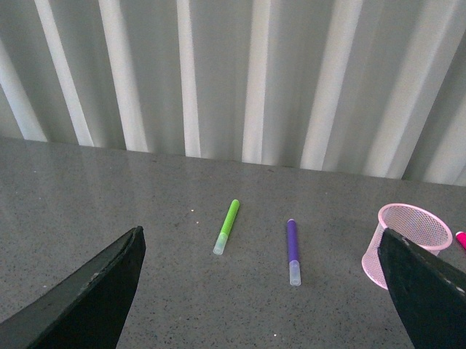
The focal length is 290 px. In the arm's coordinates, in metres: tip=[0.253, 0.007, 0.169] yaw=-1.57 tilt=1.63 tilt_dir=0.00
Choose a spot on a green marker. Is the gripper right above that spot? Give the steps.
Green marker: at (223, 234)
Going straight down, the gripper lands: below the image
Offset right in the image ~ -0.016 m
Offset up in the image ~ 0.307 m
Image right, in the arm's axes = (cos(yaw), sin(yaw)) = (cos(-1.57), sin(-1.57)) = (0.001, -1.000)
Image up, in the arm's axes = (-sin(yaw), cos(yaw)) = (1.000, 0.001)
Move = offset right * image right + offset up * image up = -0.016 * (0.001, -1.000) + 0.307 * (1.000, 0.001) = (0.307, 0.016) m
Goal = tip + move = (0.253, 0.007) + (0.307, 0.016) = (0.560, 0.023) m
Distance to move = sqrt(0.307**2 + 0.016**2) = 0.307 m
Lined up (within 0.02 m)? 0.307 >= 0.02, so no
